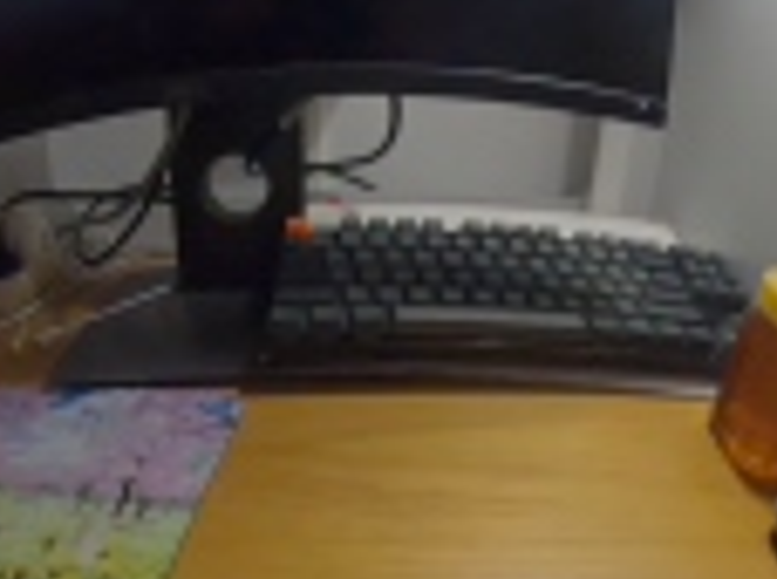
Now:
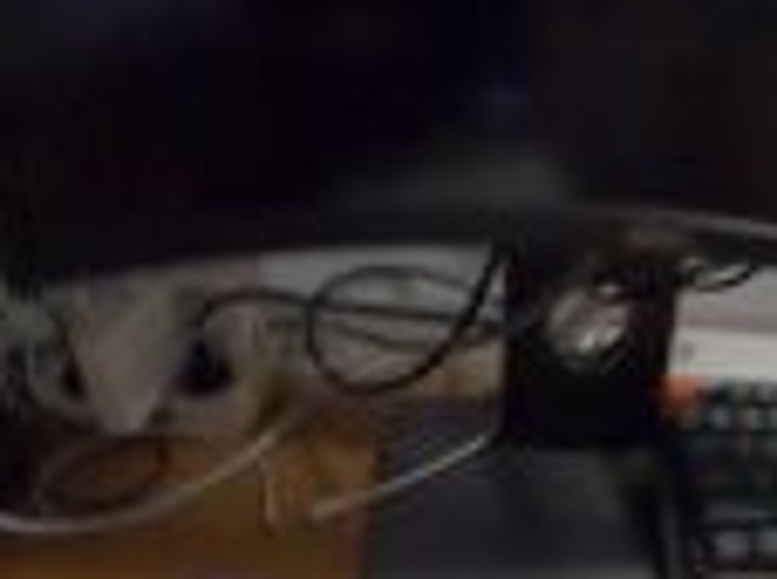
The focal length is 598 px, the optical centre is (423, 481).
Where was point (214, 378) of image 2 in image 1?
[8, 265]
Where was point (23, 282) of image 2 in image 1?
out of view
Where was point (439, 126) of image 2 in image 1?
[65, 56]
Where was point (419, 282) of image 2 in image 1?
hidden
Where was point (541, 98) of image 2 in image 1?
[117, 28]
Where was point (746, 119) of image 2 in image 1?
[249, 2]
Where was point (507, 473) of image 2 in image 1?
[178, 305]
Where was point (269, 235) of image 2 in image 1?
out of view
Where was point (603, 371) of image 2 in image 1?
[247, 219]
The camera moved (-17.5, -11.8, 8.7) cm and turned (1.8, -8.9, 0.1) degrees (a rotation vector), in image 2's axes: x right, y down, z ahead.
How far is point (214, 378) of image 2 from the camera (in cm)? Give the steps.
Match in image 1: (8, 265)
Lens distortion: too large to triangulate
Depth by eye ≈ 43.0 cm
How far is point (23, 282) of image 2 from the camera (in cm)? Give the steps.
Match in image 1: out of view, so can't triangulate
Depth by eye ≈ 20.6 cm
